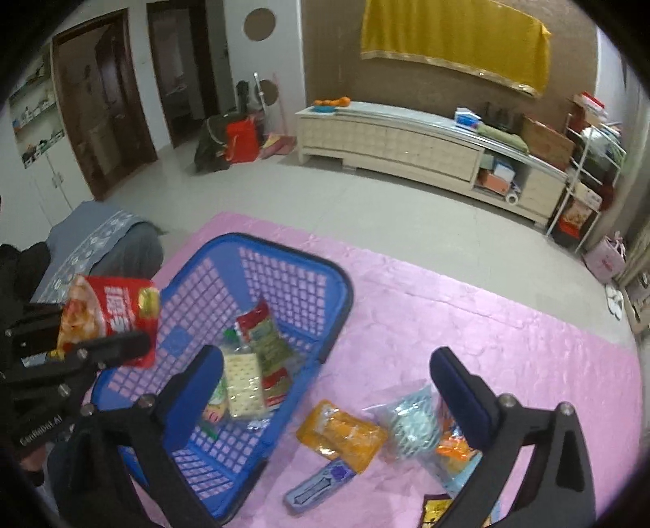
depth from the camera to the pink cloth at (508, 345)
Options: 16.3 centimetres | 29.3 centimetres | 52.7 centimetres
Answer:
29.3 centimetres
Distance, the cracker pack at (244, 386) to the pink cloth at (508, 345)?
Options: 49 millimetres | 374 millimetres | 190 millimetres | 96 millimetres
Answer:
374 millimetres
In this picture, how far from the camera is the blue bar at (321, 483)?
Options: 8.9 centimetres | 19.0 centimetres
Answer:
19.0 centimetres
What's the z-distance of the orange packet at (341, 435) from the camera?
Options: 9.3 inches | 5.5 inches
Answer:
9.3 inches
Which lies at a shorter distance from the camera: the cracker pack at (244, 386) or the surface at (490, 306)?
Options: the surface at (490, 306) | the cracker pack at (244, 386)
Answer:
the cracker pack at (244, 386)
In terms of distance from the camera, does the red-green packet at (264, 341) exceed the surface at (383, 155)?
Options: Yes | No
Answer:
No
